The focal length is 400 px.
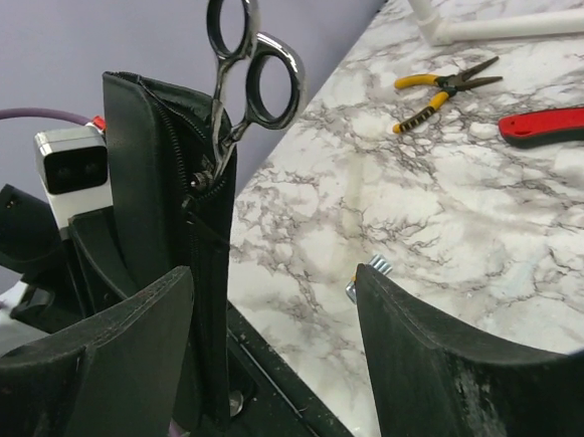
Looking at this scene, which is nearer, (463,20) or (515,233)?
(515,233)

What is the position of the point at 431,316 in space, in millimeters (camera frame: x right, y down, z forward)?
(33, 23, 92)

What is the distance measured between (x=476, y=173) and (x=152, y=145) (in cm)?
39.2

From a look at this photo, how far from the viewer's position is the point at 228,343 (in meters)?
0.56

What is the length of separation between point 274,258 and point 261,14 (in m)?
0.47

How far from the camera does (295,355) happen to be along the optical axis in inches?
18.44

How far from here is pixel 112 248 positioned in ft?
0.88

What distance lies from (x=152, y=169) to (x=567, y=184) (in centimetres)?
38.7

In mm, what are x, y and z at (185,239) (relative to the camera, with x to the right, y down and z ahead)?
(-49, 10, 180)

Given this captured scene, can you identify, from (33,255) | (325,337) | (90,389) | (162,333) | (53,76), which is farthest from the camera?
(53,76)

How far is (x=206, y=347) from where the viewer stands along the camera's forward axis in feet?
0.68

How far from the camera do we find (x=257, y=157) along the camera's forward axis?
0.81 metres

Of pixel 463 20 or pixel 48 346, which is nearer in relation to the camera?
pixel 48 346

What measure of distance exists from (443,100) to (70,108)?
56.5 centimetres

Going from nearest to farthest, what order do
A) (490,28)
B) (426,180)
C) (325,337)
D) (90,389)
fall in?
(90,389) → (325,337) → (426,180) → (490,28)

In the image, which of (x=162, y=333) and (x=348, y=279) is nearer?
(x=162, y=333)

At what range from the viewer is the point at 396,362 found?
0.09 meters

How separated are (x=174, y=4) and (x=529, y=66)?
1.803 ft

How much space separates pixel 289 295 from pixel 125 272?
29.8 cm

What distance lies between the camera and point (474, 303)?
37.1cm

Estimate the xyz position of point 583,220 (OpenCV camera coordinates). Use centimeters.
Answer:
(26.2, 0.2, 35.2)

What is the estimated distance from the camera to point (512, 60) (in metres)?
0.51

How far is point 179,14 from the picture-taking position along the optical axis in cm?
66.9
